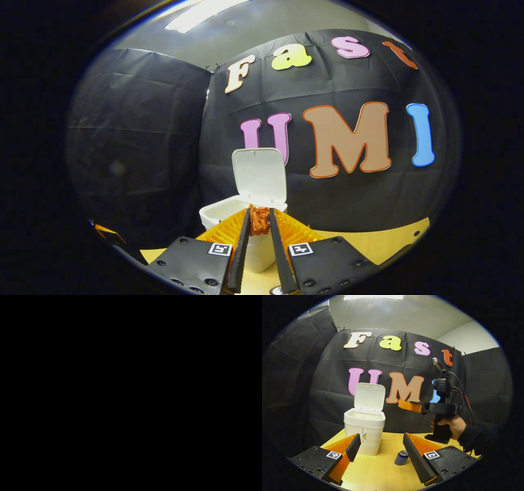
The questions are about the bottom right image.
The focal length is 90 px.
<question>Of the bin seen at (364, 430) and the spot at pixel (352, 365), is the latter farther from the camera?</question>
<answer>yep</answer>
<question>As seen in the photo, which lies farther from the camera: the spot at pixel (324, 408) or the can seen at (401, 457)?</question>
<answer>The spot at pixel (324, 408) lies farther out.</answer>
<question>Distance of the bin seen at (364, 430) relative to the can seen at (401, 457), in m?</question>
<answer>The distance is about 0.229m.</answer>
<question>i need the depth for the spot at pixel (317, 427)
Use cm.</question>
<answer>About 58.3cm from the camera.</answer>
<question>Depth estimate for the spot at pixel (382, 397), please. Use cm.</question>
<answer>Close to 51.6cm.</answer>
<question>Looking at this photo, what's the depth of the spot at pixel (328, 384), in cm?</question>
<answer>The camera is 63.2cm from the spot at pixel (328, 384).</answer>
